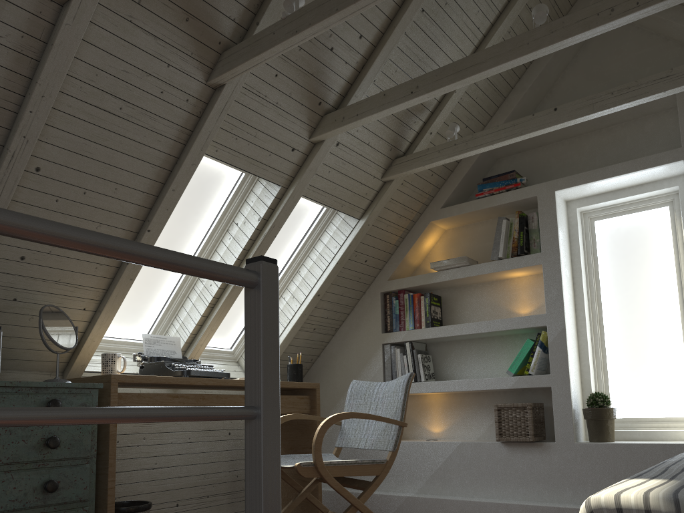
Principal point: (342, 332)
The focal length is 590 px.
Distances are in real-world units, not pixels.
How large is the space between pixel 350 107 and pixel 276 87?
0.34m

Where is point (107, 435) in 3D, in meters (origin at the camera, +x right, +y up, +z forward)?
(-0.93, -0.41, 2.33)

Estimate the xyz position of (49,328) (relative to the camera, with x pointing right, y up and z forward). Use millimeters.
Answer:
(-1121, 15, 2253)

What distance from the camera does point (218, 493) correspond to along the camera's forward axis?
3417 mm

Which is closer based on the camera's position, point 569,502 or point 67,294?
point 67,294

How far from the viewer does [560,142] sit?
3.35 m

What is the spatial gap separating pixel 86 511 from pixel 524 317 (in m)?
2.30

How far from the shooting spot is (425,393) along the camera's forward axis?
11.9ft

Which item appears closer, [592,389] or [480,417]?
[592,389]

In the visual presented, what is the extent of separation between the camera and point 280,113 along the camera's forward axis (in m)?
2.52

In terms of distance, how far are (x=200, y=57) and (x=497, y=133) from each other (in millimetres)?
1411

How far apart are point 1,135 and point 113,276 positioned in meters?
0.76

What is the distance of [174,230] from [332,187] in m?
0.82

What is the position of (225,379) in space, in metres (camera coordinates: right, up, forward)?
(-0.56, -0.23, 2.83)

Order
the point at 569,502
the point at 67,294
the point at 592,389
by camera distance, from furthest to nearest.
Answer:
the point at 592,389 > the point at 569,502 > the point at 67,294

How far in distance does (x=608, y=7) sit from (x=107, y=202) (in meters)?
1.92

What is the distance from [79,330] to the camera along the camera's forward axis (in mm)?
2650

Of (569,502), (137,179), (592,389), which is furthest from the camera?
(592,389)

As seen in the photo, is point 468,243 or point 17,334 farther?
point 468,243

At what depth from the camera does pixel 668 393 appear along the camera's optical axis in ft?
9.98

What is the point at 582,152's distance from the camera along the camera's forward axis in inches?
129

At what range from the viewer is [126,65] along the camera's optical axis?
2.01m

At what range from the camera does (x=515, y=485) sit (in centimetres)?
311
